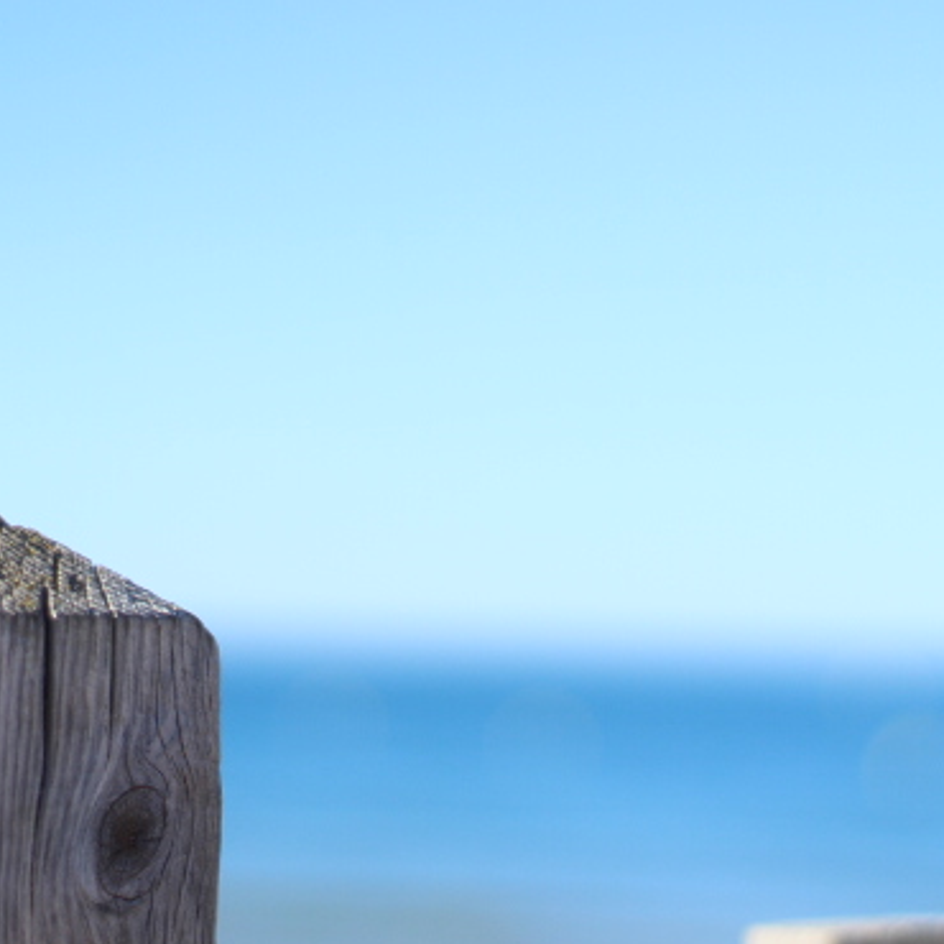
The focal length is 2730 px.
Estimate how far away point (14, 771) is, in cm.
71.3
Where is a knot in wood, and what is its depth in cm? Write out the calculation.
Pixel: (131, 845)
Edges: (118, 899), (144, 787)
Apparent span = sqrt((144 - 118)**2 + (899 - 787)**2) = 115 px
Real span ~ 3.1 cm
Depth = focal length * real span / apparent span = 2730 * 3.1 / 115 = 73.6 cm
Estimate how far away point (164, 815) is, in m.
0.740
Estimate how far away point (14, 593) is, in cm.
72.3
